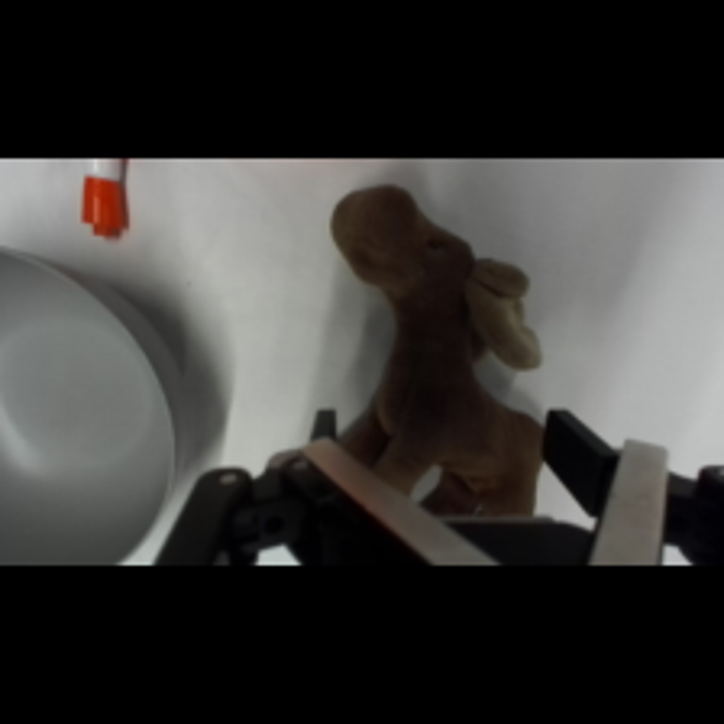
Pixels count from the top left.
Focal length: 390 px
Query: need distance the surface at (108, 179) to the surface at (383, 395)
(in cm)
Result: Approximately 17.8 cm
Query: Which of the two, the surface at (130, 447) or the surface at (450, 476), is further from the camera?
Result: The surface at (130, 447)
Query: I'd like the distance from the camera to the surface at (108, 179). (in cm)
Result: Approximately 19.9 cm
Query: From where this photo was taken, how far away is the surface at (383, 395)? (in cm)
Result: Approximately 19.2 cm
